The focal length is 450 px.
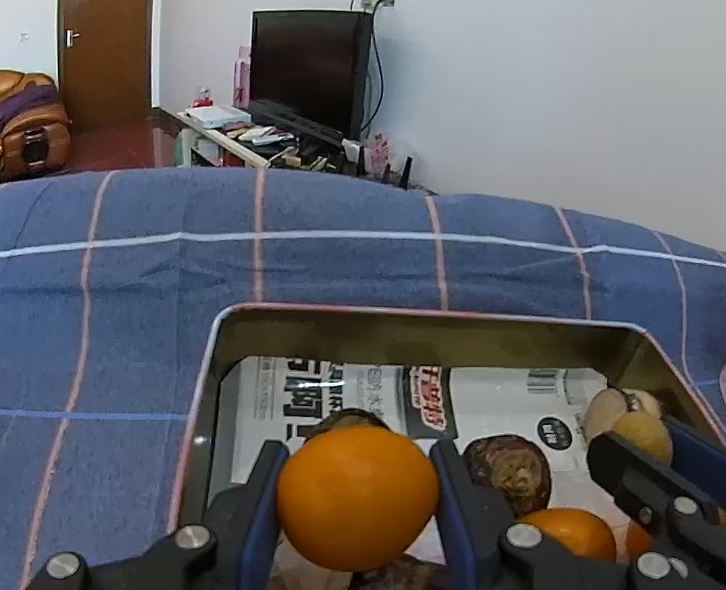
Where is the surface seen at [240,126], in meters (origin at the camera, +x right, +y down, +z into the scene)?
(-0.520, -0.735, 1.771)

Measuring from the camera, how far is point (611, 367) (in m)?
0.208

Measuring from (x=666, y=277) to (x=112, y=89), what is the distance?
432.8cm

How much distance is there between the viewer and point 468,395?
0.197 m

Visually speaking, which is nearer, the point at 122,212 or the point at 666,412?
the point at 666,412

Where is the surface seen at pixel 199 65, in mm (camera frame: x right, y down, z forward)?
(-1110, -1619, 2647)

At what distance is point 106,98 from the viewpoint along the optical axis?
3.269m

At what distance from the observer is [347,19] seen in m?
1.260

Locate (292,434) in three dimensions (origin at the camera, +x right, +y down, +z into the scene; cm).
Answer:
(-2.8, 5.6, 17.1)

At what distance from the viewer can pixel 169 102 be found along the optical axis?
331.4 cm

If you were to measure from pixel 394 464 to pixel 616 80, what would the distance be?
3.548 feet

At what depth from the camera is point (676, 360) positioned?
24.3 cm

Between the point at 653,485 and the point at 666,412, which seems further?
the point at 666,412

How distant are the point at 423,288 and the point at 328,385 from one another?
7.0 centimetres

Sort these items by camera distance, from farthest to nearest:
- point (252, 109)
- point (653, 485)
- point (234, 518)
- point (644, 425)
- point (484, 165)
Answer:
1. point (252, 109)
2. point (484, 165)
3. point (644, 425)
4. point (653, 485)
5. point (234, 518)

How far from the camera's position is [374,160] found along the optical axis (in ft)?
4.404

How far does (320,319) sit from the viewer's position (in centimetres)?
17.5

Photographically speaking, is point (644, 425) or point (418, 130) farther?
point (418, 130)

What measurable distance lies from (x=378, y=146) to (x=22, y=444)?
1349mm

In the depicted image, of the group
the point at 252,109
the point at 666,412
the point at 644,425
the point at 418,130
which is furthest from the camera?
the point at 252,109

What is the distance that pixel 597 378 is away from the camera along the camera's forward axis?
21.3 cm

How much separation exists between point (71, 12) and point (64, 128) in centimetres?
138.9

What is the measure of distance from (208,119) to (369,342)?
6.342 feet
